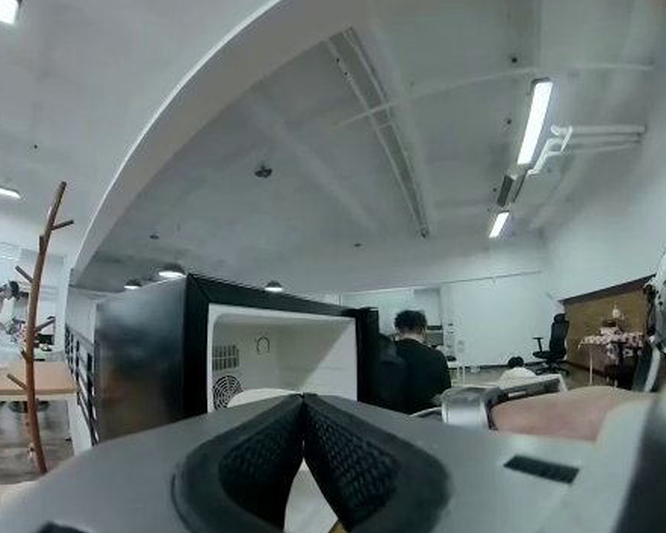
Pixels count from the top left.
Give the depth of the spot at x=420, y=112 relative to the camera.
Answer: That's 2.318 metres.
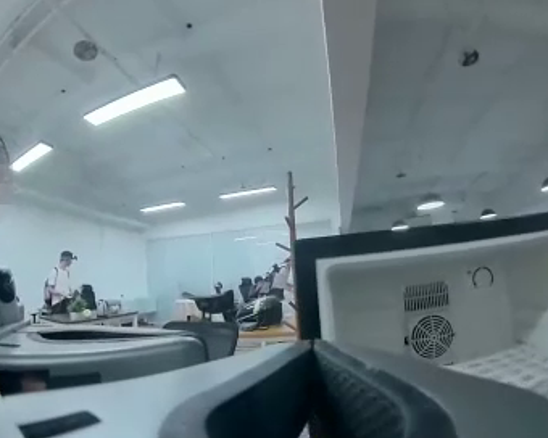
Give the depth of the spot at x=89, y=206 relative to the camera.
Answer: That's 5.249 metres.
